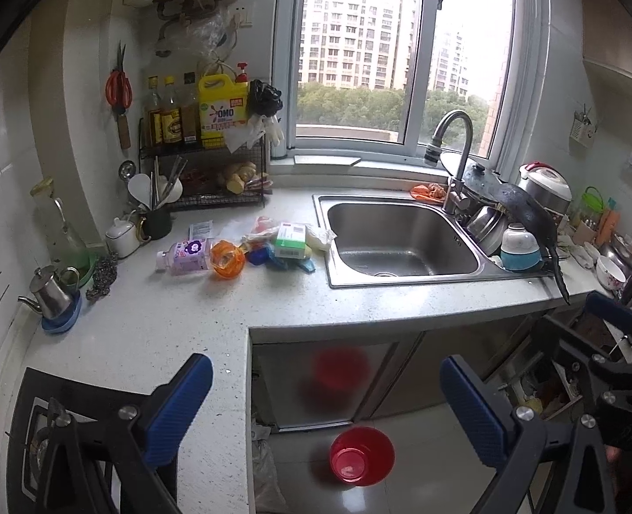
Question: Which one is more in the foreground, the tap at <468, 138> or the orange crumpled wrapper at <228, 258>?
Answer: orange crumpled wrapper

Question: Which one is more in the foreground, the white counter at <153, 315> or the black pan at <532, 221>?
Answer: white counter

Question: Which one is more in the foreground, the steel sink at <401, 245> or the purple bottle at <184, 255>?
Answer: purple bottle

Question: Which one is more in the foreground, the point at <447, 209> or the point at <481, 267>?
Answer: point at <481, 267>

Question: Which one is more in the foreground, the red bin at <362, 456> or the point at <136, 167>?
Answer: point at <136, 167>

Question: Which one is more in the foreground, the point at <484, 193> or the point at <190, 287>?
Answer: point at <190, 287>

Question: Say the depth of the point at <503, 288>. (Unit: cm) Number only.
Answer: 53.0

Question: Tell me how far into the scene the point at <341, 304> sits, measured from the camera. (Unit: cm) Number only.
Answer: 47.8

